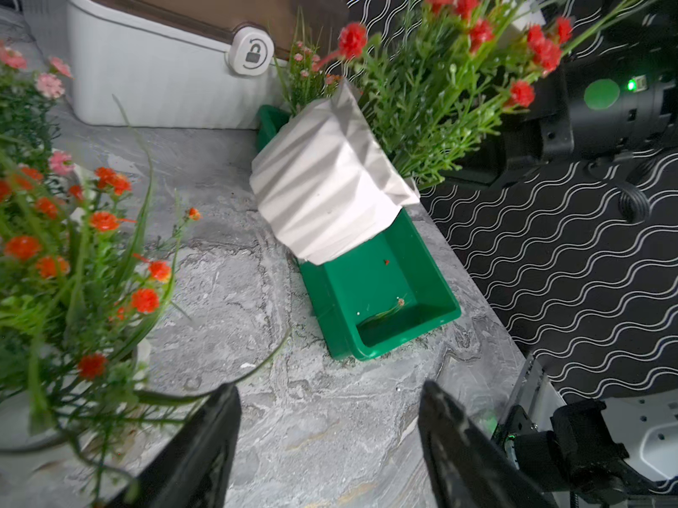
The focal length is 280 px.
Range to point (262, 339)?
That's 30.4 cm.

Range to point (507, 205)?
That's 66.8 cm.

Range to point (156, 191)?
That's 31.2 cm.

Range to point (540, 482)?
That's 40.2 cm.

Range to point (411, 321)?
That's 46.3 cm.

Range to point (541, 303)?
That's 65.3 cm.

